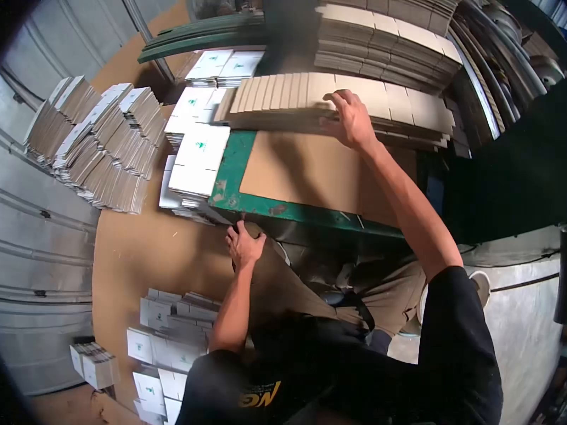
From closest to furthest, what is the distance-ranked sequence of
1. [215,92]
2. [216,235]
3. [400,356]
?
[400,356], [215,92], [216,235]

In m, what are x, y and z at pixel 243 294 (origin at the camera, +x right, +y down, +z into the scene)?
(-0.098, 0.196, 0.489)

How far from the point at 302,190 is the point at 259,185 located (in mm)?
119

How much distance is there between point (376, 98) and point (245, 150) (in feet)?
1.341

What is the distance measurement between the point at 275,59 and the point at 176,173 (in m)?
0.597

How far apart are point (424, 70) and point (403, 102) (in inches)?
6.73

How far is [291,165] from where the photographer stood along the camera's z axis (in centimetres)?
60.4

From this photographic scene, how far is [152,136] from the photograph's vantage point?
1.210 meters

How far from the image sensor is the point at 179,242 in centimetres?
110.3

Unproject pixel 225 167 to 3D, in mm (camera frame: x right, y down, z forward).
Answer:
(-175, -133, 624)

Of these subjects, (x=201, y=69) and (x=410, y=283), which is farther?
(x=201, y=69)

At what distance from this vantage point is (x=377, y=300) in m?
0.578

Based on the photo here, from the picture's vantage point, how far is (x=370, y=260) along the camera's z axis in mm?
1108

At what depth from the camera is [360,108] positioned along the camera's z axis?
383 mm

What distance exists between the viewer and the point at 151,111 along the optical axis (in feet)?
3.950

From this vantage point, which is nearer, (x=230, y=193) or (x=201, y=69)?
(x=230, y=193)

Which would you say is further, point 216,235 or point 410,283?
point 216,235

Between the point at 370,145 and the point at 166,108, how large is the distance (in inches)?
62.60

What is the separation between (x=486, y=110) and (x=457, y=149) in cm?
18.8

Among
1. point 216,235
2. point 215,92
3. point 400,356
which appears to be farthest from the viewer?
point 216,235

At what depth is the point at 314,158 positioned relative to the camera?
1.970 feet

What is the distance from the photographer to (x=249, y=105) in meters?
0.529

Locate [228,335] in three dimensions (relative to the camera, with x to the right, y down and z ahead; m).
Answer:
(-0.111, 0.237, 0.364)
